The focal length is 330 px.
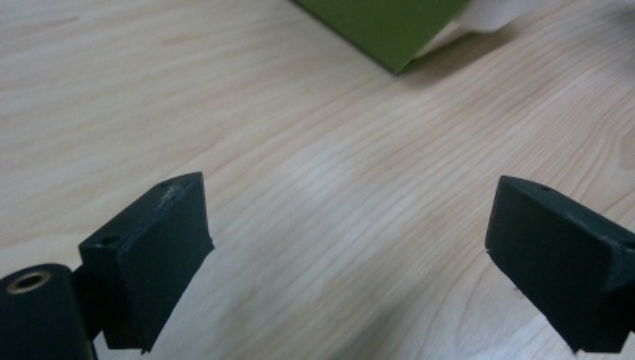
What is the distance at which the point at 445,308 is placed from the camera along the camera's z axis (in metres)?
0.12

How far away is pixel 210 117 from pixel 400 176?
101 millimetres

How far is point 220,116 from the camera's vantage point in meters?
0.17

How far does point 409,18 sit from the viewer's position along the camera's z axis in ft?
0.56

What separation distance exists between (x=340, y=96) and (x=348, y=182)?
6.0 cm

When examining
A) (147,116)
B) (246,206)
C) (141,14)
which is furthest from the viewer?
(141,14)

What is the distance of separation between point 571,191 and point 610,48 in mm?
167

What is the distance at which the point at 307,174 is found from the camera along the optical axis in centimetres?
15.3

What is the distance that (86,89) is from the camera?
0.566 ft

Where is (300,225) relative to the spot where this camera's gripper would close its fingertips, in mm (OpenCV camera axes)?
(-17, 12, 24)

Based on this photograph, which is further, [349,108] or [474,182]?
[349,108]

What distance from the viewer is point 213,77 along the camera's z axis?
0.19 metres

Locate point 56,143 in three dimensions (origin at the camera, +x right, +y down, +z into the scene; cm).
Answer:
(-12.2, -1.7, 15.1)

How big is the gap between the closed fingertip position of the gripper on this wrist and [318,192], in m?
0.04

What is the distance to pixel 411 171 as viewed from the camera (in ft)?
0.52

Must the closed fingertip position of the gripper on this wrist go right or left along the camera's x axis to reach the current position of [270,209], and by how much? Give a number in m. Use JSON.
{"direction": "left", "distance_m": 0.030}

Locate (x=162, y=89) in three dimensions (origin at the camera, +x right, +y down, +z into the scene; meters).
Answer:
(-0.085, -0.050, 0.178)

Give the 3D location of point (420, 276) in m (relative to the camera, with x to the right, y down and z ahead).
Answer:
(0.041, 0.038, 0.129)

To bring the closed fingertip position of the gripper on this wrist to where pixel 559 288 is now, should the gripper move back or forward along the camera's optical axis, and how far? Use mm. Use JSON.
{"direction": "back", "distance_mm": 45}

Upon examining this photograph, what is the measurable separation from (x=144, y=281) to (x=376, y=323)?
0.08 meters

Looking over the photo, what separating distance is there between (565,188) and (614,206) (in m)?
0.02

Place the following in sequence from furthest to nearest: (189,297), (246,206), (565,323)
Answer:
(246,206) → (189,297) → (565,323)

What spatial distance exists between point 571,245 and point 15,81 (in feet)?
0.80

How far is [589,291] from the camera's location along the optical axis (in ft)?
0.20

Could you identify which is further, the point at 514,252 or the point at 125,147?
the point at 125,147

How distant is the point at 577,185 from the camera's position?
0.16m

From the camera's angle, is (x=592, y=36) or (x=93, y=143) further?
(x=592, y=36)
